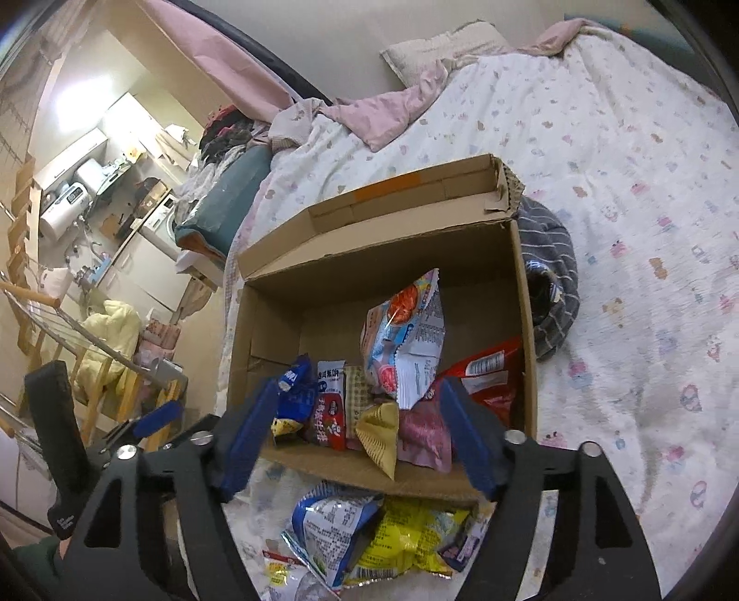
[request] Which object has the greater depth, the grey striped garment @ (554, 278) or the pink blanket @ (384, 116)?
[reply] The pink blanket is the more distant one.
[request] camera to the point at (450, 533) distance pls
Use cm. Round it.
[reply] Approximately 17 centimeters.
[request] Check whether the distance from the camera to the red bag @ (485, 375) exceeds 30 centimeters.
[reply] No.
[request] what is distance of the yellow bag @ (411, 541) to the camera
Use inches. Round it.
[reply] Somewhere near 6 inches.
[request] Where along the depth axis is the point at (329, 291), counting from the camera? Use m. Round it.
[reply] 0.32 meters.
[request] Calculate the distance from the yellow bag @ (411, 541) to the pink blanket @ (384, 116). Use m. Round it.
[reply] About 0.89 meters.
